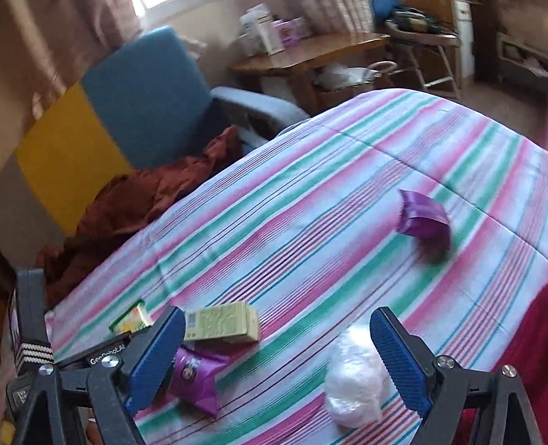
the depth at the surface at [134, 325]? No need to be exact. The z-distance from the camera to the surface at [134, 325] is 0.24 meters.
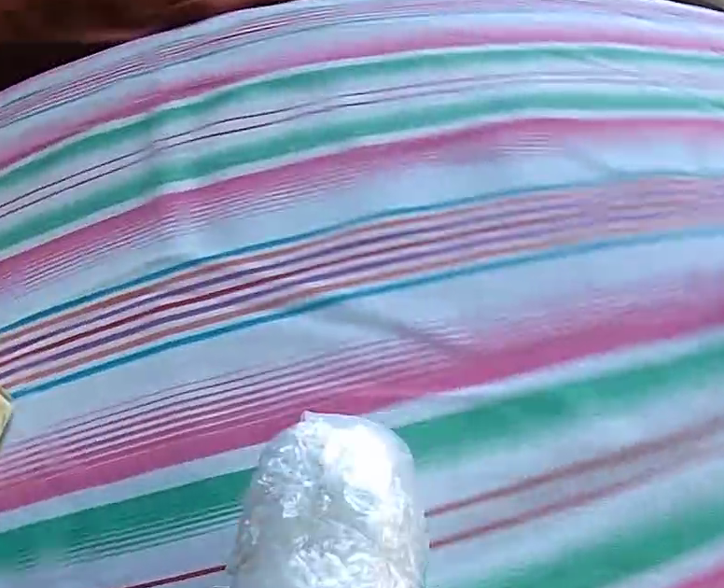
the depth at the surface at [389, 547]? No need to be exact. The z-distance from the camera to the surface at [389, 547] is 0.09 meters.
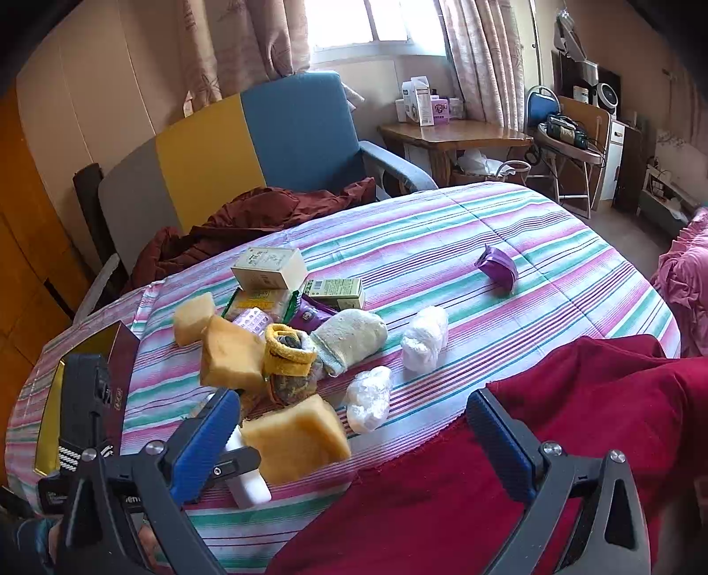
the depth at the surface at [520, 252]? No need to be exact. The z-distance from the camera to the surface at [520, 252] is 0.36 meters.
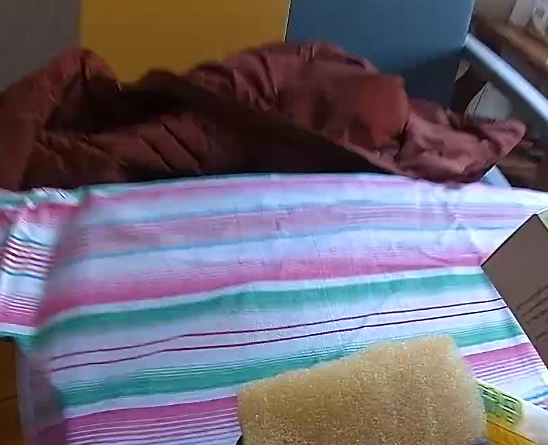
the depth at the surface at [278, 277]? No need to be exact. The z-distance from the camera to the surface at [278, 277] is 0.27 meters.
